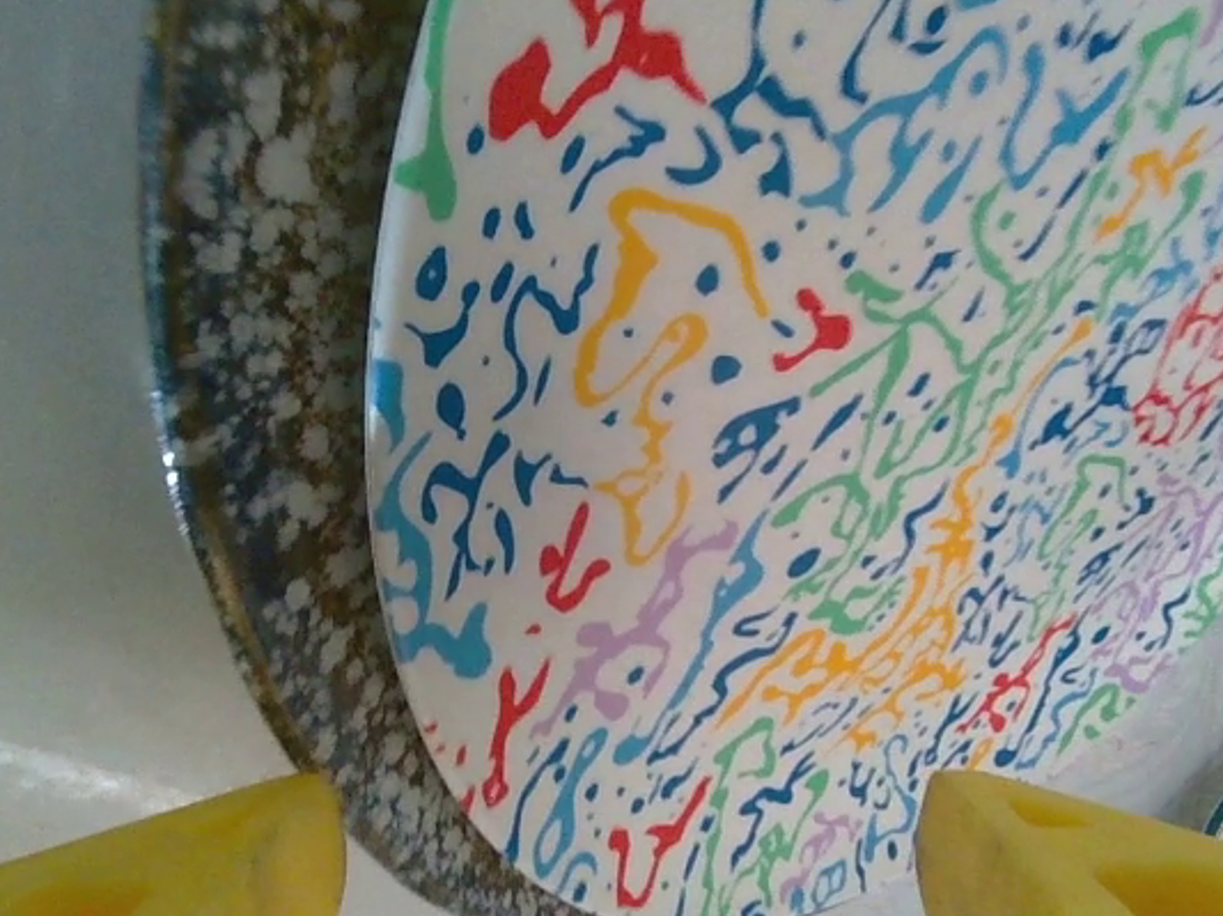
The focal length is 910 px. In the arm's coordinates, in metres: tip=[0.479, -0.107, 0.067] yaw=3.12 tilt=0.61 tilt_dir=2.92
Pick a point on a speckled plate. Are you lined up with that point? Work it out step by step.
Speckled plate: pixel (258, 278)
Going straight down, the gripper lands at: (521, 688)
Gap right in the picture ≈ -0.019 m
Gap up in the picture ≈ 0.057 m
Picture right, in the arm's axes = (cos(yaw), sin(yaw)) = (cos(3.12), sin(3.12)) = (-1.000, 0.022)
Picture up, in the arm's axes = (-sin(yaw), cos(yaw)) = (-0.022, -1.000)
Move = gap right × picture right + gap up × picture up = -0.019 × (-1.000, 0.022) + 0.057 × (-0.022, -1.000) = (0.018, -0.057) m
Target = tip + move = (0.479, -0.107) + (0.018, -0.057) = (0.497, -0.164) m
Length of the move = √(0.018² + (-0.057)²) = 0.060 m
Lined up (within 0.02 m)? 0.060 ≥ 0.02, so no
